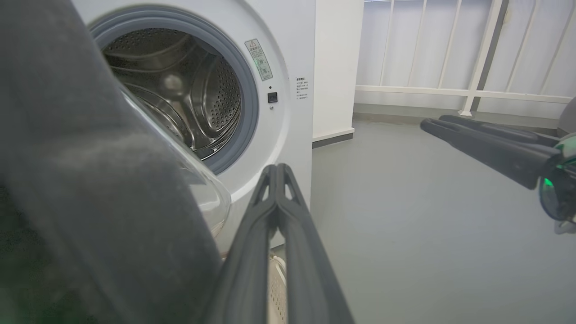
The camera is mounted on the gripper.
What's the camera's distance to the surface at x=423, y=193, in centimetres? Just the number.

92.1

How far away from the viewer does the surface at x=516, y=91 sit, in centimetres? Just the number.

133.2

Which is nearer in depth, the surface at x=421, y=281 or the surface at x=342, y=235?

surface at x=421, y=281

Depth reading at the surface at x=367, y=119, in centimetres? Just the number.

176.4

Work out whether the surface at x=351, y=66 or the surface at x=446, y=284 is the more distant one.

surface at x=351, y=66

